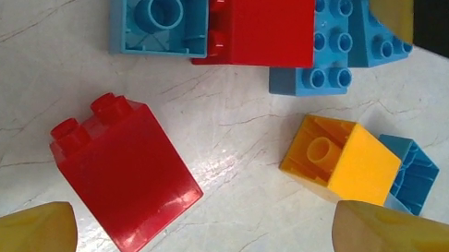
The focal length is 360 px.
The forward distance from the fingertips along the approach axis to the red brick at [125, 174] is 19 millimeters.
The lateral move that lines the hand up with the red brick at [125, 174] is 24 millimeters left.
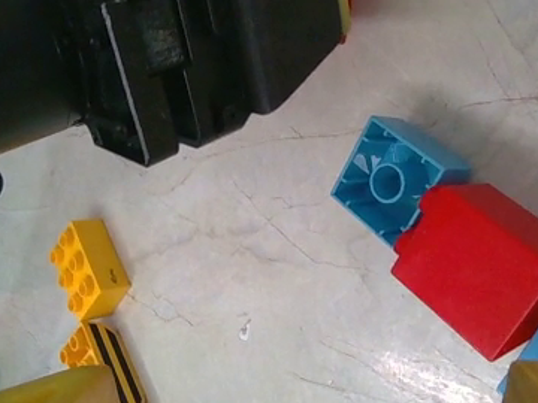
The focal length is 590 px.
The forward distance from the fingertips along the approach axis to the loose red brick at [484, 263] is 62 millimeters.
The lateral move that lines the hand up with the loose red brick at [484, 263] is 47 millimeters right.
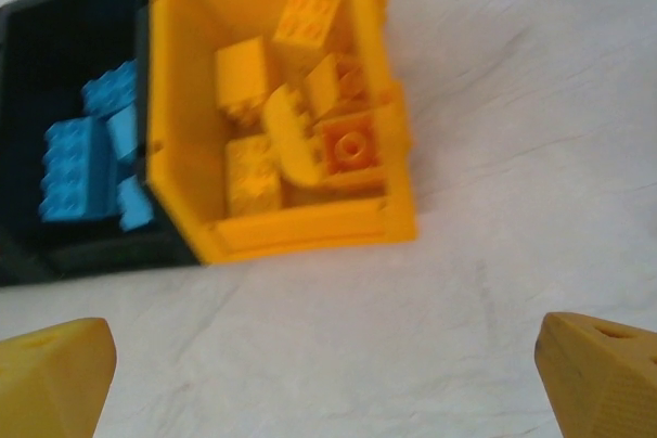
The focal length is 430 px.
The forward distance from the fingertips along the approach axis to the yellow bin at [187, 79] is 170 millimeters.
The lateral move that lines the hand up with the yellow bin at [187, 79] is 75 millimeters left.
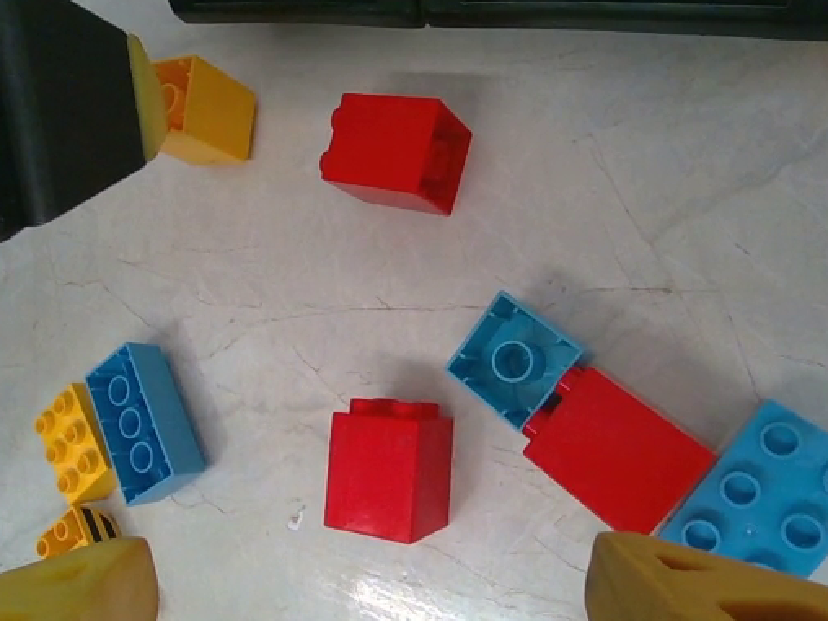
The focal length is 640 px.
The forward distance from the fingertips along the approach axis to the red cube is 95 millimeters.
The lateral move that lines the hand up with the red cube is 8 millimeters right.
